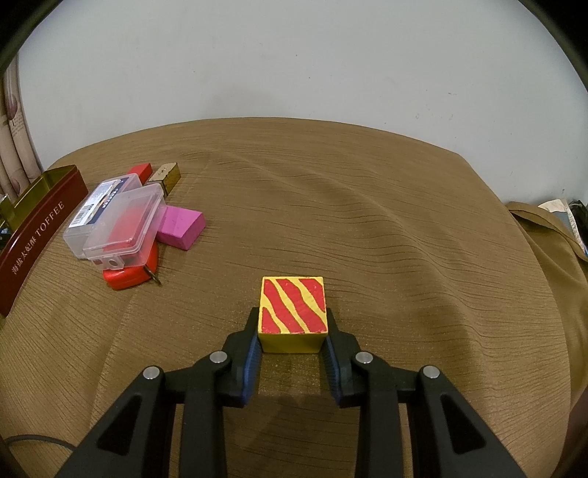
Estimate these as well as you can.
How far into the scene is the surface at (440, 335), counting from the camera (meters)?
approx. 0.116m
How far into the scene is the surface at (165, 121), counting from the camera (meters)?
approx. 0.405m
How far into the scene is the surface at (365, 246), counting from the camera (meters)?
approx. 0.168m
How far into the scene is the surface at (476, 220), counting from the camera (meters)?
approx. 0.191m
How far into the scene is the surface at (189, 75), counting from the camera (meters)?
approx. 0.324m
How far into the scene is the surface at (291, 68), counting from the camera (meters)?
approx. 0.312m
